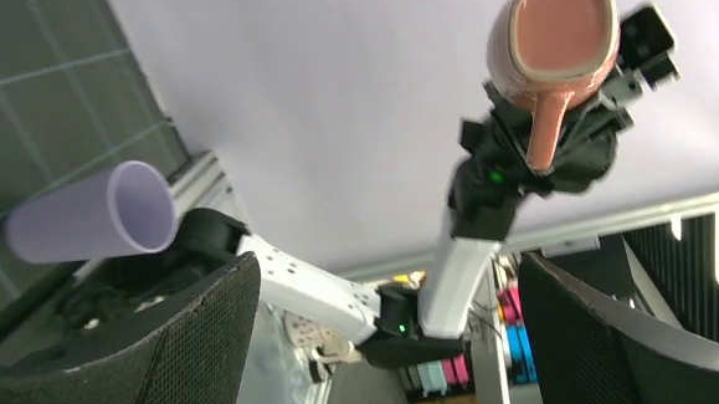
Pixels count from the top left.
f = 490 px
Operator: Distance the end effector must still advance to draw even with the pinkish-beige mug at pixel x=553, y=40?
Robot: 0.102 m
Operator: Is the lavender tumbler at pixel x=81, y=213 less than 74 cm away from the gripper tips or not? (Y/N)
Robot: Y
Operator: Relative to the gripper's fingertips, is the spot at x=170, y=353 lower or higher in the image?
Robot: lower
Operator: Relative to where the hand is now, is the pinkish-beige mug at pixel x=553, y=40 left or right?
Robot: right
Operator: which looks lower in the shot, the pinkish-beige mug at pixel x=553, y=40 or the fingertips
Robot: the fingertips
